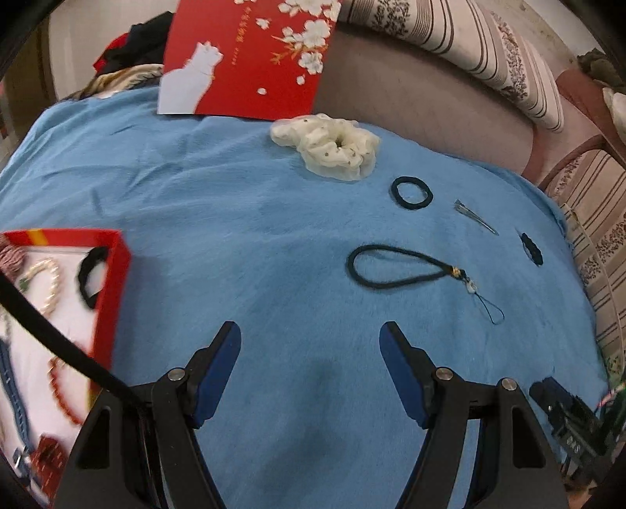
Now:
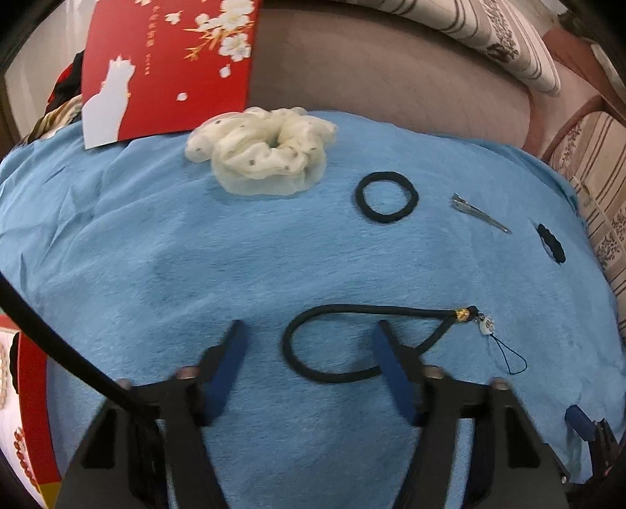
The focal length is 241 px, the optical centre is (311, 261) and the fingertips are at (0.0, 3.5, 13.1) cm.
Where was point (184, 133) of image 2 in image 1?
[257, 121]
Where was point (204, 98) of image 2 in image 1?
[280, 97]
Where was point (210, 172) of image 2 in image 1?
[292, 155]
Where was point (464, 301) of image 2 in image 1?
[457, 265]
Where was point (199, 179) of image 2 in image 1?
[283, 158]
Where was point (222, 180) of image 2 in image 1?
[306, 162]
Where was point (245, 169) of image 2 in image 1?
[322, 158]
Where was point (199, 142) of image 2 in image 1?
[287, 132]
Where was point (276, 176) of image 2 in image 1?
[341, 167]
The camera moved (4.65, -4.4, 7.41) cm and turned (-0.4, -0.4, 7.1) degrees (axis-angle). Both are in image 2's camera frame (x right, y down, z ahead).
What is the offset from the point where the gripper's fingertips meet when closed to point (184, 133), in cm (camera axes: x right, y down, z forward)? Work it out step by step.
In image 1: (257, 121)
Lens distortion: too large to triangulate
Depth by eye ~ 21.3 cm
Right of the camera ~ -14.2 cm
Down from the camera ~ -14.3 cm
Offset = (right, down, depth) - fingertips = (-14.2, -14.3, 21.3) - (0.0, 3.5, 13.1) = (-14.2, -17.8, 8.2) cm
Between the fingers? no
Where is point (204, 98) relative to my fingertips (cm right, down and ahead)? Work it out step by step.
In image 1: (280, 97)
Lens distortion: too large to triangulate
Depth by eye ~ 19.4 cm
Right of the camera ~ -11.4 cm
Down from the camera ~ -17.3 cm
Offset = (right, down, depth) - fingertips = (-11.4, -17.3, 19.4) - (0.0, 3.5, 13.1) = (-11.4, -20.8, 6.3) cm
Between the fingers? no
